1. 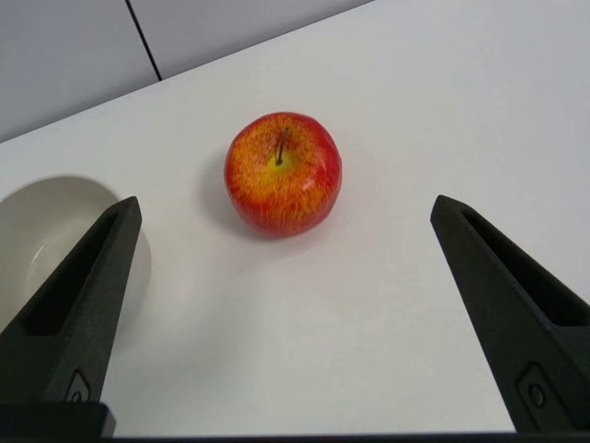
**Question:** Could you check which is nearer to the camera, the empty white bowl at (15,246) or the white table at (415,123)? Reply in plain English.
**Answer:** Looks like the empty white bowl.

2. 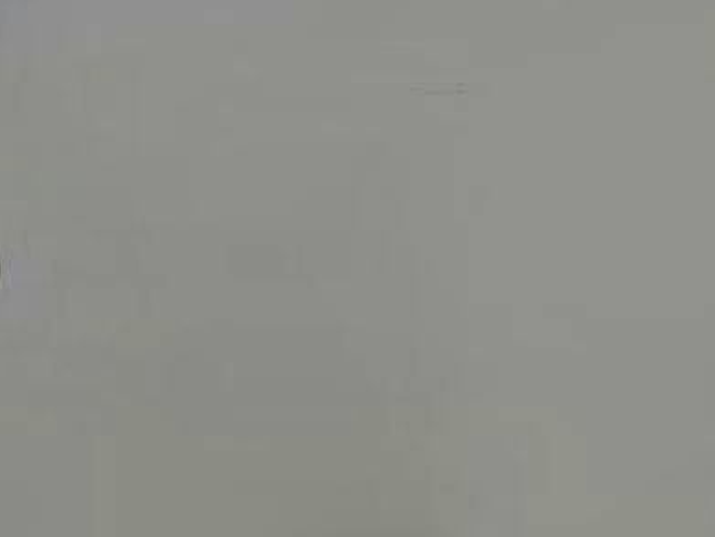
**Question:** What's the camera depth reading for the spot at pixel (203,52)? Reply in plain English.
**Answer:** It's about 33.9 centimeters away.

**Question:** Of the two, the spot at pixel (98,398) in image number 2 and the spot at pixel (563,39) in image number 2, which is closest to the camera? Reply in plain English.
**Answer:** I'd say the spot at pixel (98,398) in image number 2.

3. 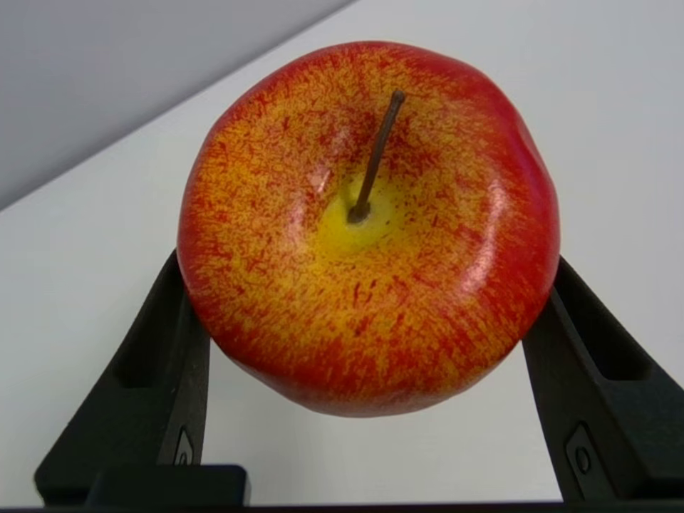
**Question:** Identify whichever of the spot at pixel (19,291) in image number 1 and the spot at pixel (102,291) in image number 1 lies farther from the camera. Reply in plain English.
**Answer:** My answer is the spot at pixel (19,291) in image number 1.

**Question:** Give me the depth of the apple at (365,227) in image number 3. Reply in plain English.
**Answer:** Approximately 8.1 centimeters.

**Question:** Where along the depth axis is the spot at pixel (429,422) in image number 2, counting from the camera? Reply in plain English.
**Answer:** I'd say 23.8 centimeters.

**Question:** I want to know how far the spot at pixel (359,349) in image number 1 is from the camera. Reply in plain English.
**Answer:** The camera is 26.3 centimeters from the spot at pixel (359,349) in image number 1.

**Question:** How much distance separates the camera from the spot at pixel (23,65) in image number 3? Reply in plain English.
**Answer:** The depth is 26.3 centimeters.

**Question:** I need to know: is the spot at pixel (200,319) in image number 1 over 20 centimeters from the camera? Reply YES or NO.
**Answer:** YES

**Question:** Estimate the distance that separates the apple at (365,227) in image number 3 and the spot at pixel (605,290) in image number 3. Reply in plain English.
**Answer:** I get 23.7 centimeters.

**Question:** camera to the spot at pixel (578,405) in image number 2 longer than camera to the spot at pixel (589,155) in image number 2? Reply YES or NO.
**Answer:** NO

